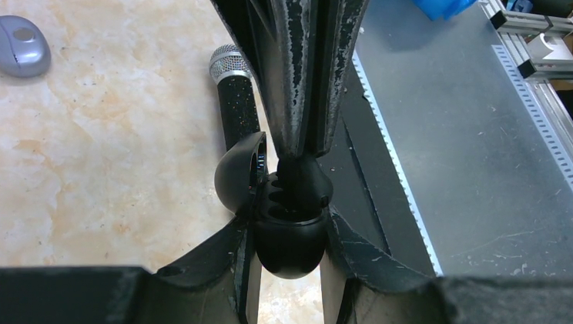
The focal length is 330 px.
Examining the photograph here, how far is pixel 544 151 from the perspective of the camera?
1.879 feet

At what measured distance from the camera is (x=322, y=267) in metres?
0.119

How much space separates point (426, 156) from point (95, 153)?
0.411 m

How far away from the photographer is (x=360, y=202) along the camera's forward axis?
402 millimetres

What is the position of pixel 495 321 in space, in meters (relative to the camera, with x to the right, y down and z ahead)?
(0.020, 0.015, 0.031)

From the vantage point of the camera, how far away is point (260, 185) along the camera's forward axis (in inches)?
4.60

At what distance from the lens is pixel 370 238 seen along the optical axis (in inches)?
15.19

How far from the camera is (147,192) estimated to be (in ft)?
1.065

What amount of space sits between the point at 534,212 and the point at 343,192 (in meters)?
0.327

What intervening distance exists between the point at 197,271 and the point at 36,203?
29.3cm

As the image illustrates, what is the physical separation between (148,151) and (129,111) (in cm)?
5.0

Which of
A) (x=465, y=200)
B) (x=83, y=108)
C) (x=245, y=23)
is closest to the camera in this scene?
(x=245, y=23)

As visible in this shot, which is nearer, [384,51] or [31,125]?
[31,125]

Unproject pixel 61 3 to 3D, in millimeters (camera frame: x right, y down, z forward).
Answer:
(-254, -179, 377)

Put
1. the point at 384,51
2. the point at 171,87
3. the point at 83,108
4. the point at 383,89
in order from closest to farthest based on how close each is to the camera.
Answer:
the point at 83,108 < the point at 171,87 < the point at 383,89 < the point at 384,51

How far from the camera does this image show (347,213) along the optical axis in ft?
1.277

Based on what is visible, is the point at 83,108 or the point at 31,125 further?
the point at 83,108

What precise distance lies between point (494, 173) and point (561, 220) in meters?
0.134

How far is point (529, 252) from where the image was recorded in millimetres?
461

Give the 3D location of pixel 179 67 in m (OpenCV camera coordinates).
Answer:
(-0.127, -0.112, 0.396)

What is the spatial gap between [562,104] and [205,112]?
0.705m

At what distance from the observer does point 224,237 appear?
9.8 cm
